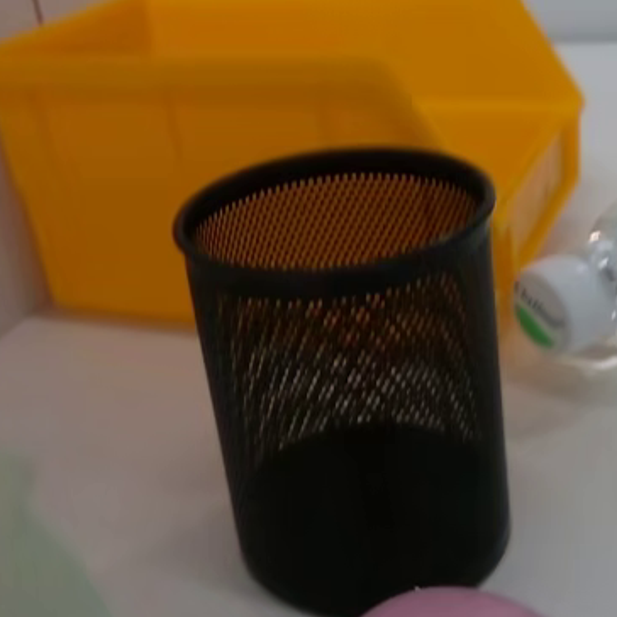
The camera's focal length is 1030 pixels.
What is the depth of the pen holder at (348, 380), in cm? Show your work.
Physical size ≈ 7.6 cm
Opposite edges: (214, 410), (497, 350)
Apparent size = √((497 − 214)² + (410 − 350)²) = 289 px
Depth = focal length × physical size / apparent size = 1030 × 7.6 / 289 = 27.1 cm
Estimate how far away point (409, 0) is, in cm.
45.0
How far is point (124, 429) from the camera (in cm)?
36.8
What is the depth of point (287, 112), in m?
0.354
